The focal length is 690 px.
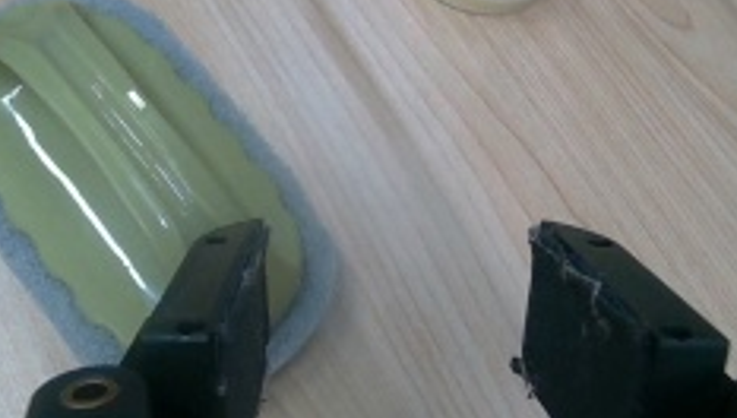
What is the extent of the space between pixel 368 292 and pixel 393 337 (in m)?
0.016

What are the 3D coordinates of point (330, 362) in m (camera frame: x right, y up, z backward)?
(-0.012, -0.047, -0.208)

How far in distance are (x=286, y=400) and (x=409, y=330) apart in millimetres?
45

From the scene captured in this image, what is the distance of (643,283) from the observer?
0.279 ft

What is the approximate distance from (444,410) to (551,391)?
12.2 cm

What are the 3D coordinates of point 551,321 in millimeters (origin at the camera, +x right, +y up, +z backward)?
(25, -16, -96)

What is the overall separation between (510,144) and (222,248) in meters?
0.168

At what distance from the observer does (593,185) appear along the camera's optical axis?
25.3 cm

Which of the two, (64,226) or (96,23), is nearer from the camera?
(64,226)

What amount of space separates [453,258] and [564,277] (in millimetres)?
138

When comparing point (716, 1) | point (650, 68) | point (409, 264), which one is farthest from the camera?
point (716, 1)

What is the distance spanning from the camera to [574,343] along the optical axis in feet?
0.292

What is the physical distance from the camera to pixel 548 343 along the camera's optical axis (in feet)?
0.316

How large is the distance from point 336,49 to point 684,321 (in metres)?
0.193

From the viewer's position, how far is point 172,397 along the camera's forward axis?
7.4 cm

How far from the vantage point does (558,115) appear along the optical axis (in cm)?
26.1

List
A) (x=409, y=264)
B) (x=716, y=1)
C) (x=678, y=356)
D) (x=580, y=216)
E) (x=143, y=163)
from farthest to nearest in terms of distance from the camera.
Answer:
(x=716, y=1), (x=580, y=216), (x=409, y=264), (x=143, y=163), (x=678, y=356)

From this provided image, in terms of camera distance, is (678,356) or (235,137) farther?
(235,137)

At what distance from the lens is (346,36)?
25.3 centimetres

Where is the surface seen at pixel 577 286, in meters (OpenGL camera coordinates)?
(0.027, -0.010, -0.089)

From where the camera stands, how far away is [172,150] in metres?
0.176

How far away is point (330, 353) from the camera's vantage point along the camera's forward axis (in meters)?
0.209

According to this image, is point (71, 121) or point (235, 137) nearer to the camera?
point (71, 121)
